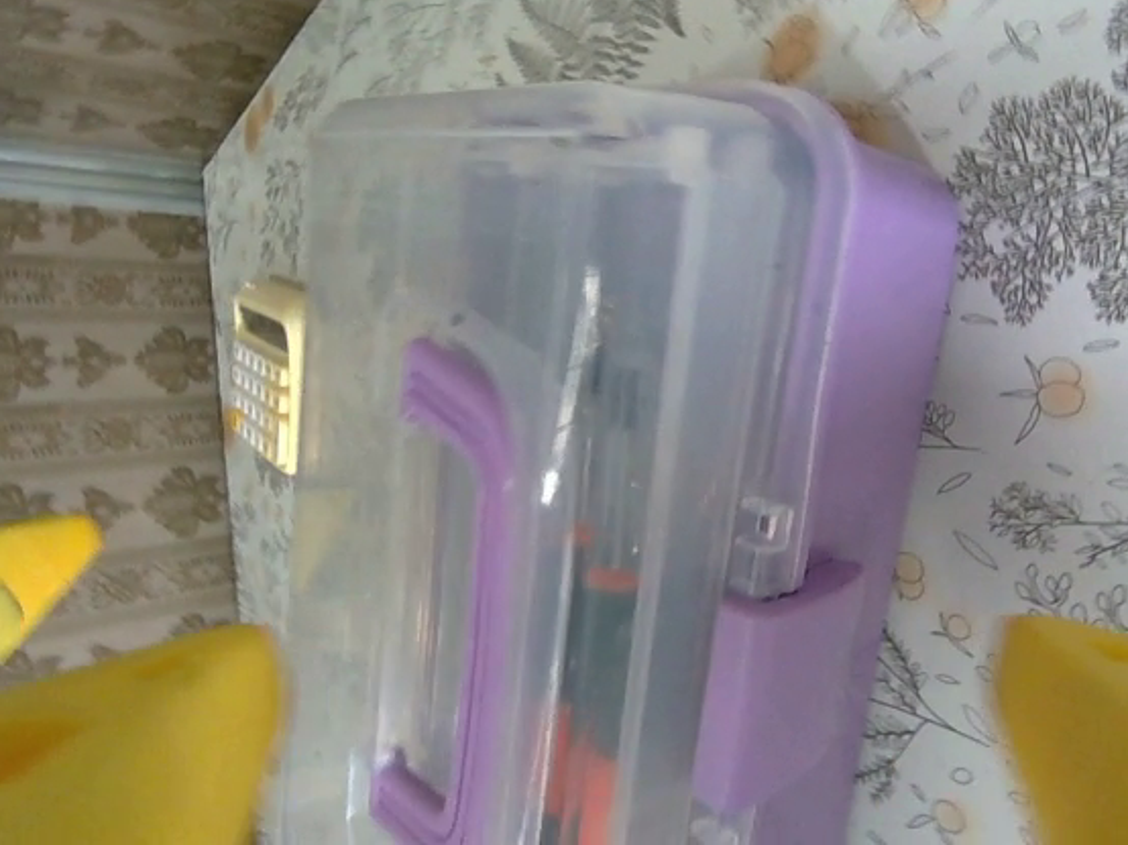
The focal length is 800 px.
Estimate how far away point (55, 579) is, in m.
0.32
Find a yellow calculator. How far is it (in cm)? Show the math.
Pixel: (267, 371)
Opposite edges: (261, 457), (272, 278)
Apparent size = √((272 - 261)² + (457 - 278)²) = 179 px
Actual size ≈ 13.1 cm
Distance from the camera = focal length × actual size / apparent size = 800 × 13.1 / 179 = 58.5 cm
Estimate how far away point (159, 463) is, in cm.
76.3
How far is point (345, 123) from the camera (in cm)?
21.9
